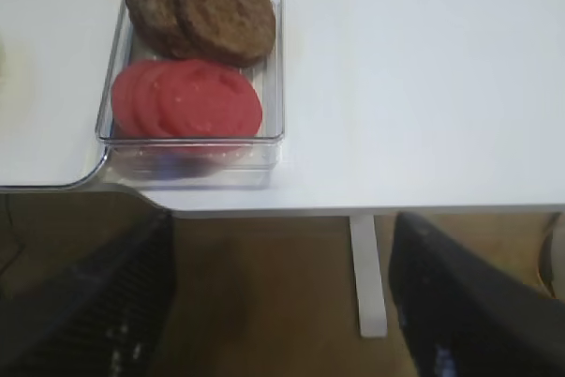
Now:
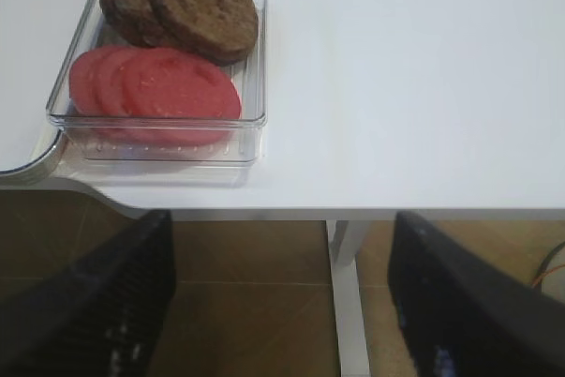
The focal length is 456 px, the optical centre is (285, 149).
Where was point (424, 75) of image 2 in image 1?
[435, 70]
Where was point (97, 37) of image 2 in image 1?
[130, 47]
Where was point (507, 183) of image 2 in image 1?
[507, 179]
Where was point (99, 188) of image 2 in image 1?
[144, 192]
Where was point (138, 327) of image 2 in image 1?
on the gripper
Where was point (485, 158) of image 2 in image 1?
[489, 155]
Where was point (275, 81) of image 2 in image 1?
[293, 81]
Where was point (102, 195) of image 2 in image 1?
[146, 198]
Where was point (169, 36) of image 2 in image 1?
[195, 48]
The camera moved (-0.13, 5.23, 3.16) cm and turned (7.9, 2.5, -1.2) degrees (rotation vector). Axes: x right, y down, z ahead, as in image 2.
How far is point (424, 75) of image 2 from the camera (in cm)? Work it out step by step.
Match in image 1: (435, 70)
Lens distortion: small
Without the rotation = (435, 70) rotated by (-7.9, -2.5, 1.2) degrees = (412, 137)
Parallax in y = 137 - 75 = 62 px
Pixels from centre = 137 - 149 = -12 px
Depth = (focal length × move down - pixels from centre × move ahead) / parallax = (456 × 5.23 - (-12) × 3.16) / 62 = (2384.88 - (-37.92)) / 62 = 2422.8 / 62 = 39.1 cm
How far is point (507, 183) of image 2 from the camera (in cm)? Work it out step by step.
Match in image 1: (507, 179)
Lens distortion: small
Without the rotation = (507, 179) rotated by (-7.9, -2.5, 1.2) degrees = (486, 246)
Parallax in y = 246 - 183 = 63 px
Pixels from centre = 246 - 149 = 97 px
Depth = (focal length × move down - pixels from centre × move ahead) / parallax = (456 × 5.23 - 97 × 3.16) / 63 = (2384.88 - 306.52) / 63 = 2078.36 / 63 = 33.0 cm
